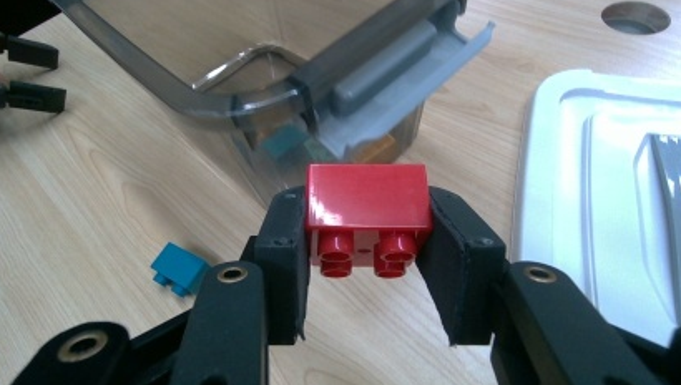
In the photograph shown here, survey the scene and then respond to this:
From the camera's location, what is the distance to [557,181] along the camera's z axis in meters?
0.23

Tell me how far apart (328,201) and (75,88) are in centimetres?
39.3

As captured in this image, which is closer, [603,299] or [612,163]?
[603,299]

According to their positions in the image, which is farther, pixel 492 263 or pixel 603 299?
pixel 603 299

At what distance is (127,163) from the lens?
0.29 meters

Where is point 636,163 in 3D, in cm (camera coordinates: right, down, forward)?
(18.6, -1.8, 22.8)

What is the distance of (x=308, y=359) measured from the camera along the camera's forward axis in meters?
0.20

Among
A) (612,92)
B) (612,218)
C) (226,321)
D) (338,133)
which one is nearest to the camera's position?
(226,321)

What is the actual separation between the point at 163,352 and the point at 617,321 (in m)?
0.21

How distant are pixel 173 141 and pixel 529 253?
0.27 meters

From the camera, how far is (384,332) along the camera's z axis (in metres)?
0.20

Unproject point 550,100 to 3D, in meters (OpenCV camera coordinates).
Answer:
(0.151, -0.066, 0.260)

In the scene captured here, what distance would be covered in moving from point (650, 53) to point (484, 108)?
14.3 cm

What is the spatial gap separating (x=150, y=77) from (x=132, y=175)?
180 mm

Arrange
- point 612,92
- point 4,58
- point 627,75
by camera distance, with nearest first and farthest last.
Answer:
point 612,92
point 627,75
point 4,58

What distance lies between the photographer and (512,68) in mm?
297

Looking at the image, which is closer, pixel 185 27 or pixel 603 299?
pixel 603 299

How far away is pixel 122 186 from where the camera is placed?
0.28m

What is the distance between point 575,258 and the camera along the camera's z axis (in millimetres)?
203

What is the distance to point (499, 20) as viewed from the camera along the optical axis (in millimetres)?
334

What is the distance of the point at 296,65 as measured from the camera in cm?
33.1

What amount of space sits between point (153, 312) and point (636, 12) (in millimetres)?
455

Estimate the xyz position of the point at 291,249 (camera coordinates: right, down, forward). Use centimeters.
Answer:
(-0.9, 1.1, 6.9)
